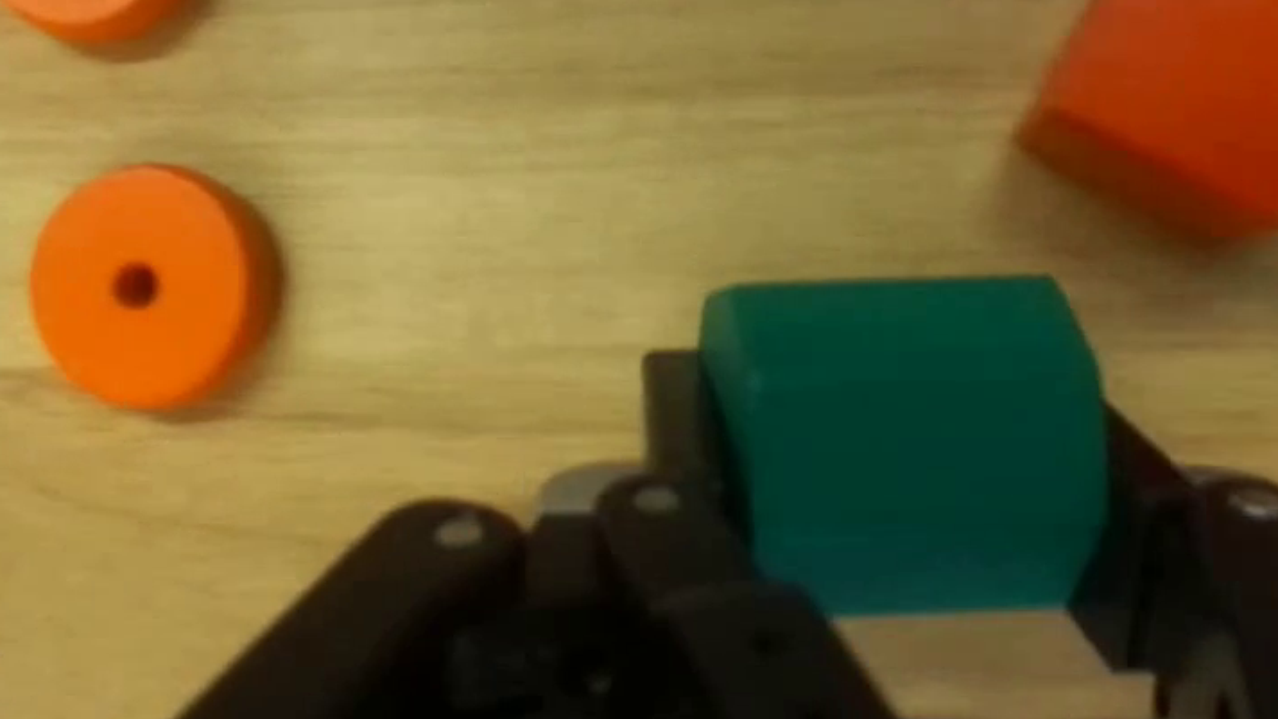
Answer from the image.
(1) Against the green block at (909, 402), is the orange block at (1212, 79) positioned right or left in this shot?
Solution: right
(2) Would the green block at (909, 402) be too wide to fit between fingers spread 6.4 centimeters apart? (Y/N)
Solution: N
(3) Given the green block at (909, 402), is the orange block at (1212, 79) down or up from it in the picture?
Solution: up
